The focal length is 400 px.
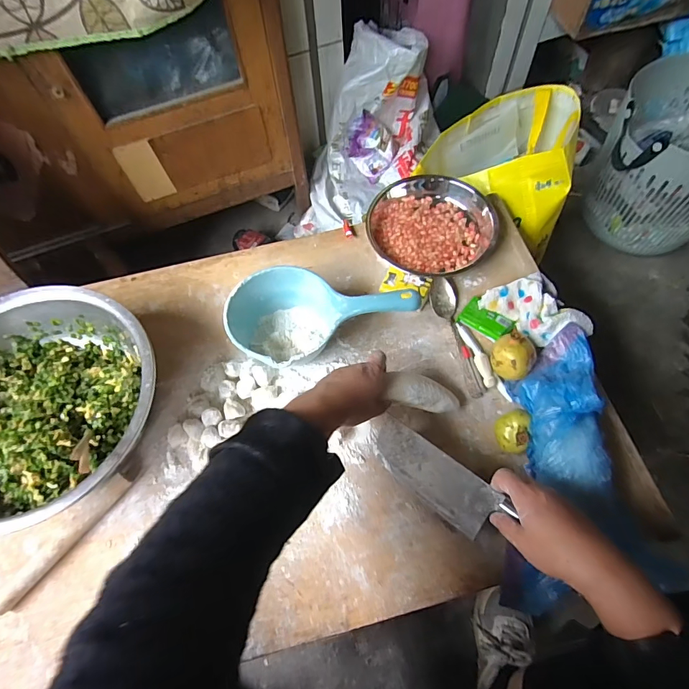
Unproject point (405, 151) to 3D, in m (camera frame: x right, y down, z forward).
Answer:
(0.156, -0.466, 1.052)

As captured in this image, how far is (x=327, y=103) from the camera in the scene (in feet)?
3.422

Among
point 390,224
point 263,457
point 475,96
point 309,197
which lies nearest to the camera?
point 263,457

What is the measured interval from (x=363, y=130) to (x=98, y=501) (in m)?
0.971

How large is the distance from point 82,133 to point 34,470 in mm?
604

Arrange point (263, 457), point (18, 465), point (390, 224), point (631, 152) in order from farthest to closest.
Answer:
point (631, 152) > point (390, 224) > point (18, 465) > point (263, 457)

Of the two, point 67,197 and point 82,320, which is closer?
point 82,320

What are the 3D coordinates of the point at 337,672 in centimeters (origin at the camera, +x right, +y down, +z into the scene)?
(-1.2, 58.1, 63.6)

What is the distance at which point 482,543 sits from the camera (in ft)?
1.522

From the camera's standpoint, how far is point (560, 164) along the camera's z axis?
718 mm

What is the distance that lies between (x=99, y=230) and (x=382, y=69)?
705 millimetres

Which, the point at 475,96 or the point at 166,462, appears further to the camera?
the point at 475,96

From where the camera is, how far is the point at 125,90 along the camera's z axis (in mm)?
786

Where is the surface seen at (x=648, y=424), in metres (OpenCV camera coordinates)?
(0.680, 0.183, 0.846)

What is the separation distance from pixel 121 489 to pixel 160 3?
2.198ft

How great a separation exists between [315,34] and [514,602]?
3.594ft

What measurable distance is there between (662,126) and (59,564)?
1352 millimetres

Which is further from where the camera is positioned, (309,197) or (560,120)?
(309,197)

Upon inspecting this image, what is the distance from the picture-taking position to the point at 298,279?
23.45 inches

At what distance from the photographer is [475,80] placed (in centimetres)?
120.5

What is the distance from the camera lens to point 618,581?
0.281 m

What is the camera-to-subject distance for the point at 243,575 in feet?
0.922

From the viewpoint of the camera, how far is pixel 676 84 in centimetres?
96.4
